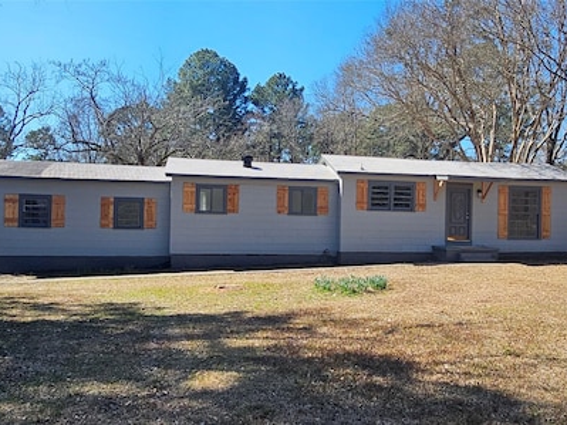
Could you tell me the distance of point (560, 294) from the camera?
24.4ft

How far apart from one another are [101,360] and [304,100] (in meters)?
27.4

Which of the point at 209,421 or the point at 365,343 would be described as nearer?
the point at 209,421

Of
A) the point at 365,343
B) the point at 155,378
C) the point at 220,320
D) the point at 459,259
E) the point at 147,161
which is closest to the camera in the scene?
the point at 155,378

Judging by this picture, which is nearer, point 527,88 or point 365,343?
point 365,343

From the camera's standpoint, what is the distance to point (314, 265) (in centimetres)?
1330

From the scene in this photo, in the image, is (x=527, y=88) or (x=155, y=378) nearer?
(x=155, y=378)

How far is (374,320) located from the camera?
5912 millimetres

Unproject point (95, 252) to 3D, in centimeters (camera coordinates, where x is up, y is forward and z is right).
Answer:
(-102, 1342, -477)

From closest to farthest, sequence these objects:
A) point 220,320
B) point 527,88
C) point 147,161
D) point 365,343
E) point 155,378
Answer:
point 155,378 < point 365,343 < point 220,320 < point 527,88 < point 147,161

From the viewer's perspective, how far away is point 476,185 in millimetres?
13504

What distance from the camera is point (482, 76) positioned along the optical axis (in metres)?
19.2

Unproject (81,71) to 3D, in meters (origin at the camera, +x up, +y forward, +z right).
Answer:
(6.32, 23.54, -8.98)

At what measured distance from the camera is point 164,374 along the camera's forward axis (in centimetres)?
409

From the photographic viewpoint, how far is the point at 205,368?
4.22m

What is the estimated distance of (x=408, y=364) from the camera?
4.19 m

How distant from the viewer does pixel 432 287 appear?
8300 millimetres

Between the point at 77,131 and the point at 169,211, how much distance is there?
1286 centimetres

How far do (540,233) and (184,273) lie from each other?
974 centimetres

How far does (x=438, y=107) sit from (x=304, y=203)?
35.3ft

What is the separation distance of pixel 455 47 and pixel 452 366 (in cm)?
1677

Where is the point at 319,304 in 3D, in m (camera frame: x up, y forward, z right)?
(-1.30, 7.05, 0.51)

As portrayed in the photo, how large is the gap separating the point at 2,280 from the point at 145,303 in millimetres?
5752
